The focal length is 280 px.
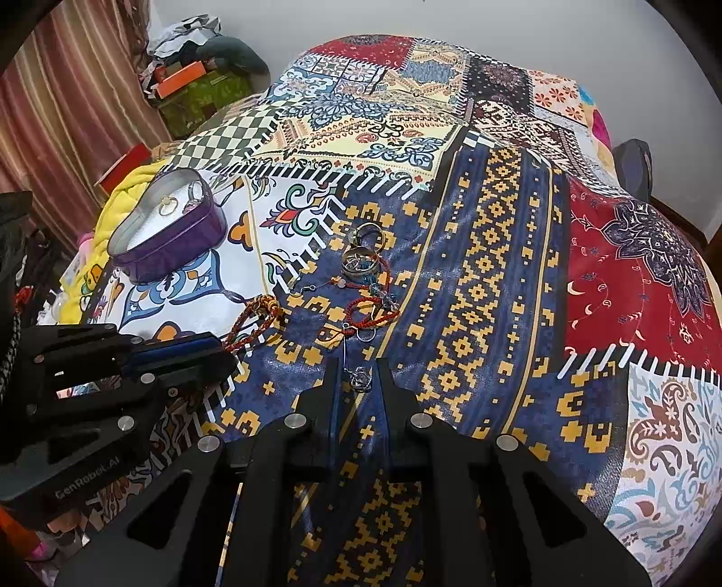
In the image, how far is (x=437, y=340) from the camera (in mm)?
128

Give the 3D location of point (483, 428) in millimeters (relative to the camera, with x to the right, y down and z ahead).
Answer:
(56, 55, 100)

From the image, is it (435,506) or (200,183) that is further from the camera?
(200,183)

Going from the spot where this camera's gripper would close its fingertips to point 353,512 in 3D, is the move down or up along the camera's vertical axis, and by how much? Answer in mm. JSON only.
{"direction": "down", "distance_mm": 48}

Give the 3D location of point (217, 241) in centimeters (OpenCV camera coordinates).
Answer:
(-9.8, -4.2, 18.3)

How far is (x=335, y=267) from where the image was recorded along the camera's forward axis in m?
0.164

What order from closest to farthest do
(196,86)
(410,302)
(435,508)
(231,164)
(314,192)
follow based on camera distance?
(435,508), (410,302), (314,192), (231,164), (196,86)

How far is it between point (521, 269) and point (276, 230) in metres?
0.160

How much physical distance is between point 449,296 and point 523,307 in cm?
4.3

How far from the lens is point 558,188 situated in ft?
0.459

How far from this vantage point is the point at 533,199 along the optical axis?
5.63 inches

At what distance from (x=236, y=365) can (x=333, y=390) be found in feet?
0.211

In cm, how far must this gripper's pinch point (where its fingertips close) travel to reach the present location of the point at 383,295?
4.5

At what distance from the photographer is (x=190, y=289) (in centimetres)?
16.2

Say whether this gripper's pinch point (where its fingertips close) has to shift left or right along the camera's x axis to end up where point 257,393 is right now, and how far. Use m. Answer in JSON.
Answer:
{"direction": "left", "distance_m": 0.046}

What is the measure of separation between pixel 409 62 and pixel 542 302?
2.036 ft

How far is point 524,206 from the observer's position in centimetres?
14.4

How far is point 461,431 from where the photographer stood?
10.5 centimetres

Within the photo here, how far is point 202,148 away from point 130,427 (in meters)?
0.295

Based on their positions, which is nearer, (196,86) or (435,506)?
(435,506)

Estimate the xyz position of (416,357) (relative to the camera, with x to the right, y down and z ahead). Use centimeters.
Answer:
(3.0, 2.7, 12.6)

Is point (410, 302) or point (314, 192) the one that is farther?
point (314, 192)

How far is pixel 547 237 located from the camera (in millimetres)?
137

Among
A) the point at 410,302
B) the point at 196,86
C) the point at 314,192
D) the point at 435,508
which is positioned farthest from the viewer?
the point at 196,86

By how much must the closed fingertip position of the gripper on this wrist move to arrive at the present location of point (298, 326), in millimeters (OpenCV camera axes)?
(-28, -22, 9)

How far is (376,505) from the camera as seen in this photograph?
8.9 cm

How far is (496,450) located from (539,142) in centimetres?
48.6
